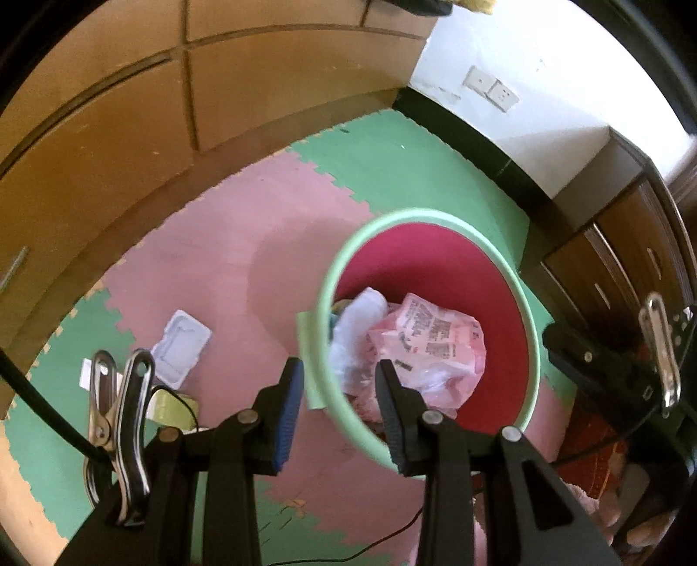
Estimate the distance between the camera and the spot at (x=278, y=299). In cm, please.
Answer: 45.8cm
distance the tray at (x=181, y=348) and the bin at (x=428, y=322)
In cm, please.
Answer: 37.7cm
10cm: is the bin at (x=428, y=322) farther than that from the camera? (yes/no)
Answer: Yes
depth of the tray at (x=181, y=348)
In cm, please.
Answer: 38.1cm
Between the spot at (x=197, y=402) and the mat at (x=305, y=210), what's closest to the camera?
Answer: The spot at (x=197, y=402)
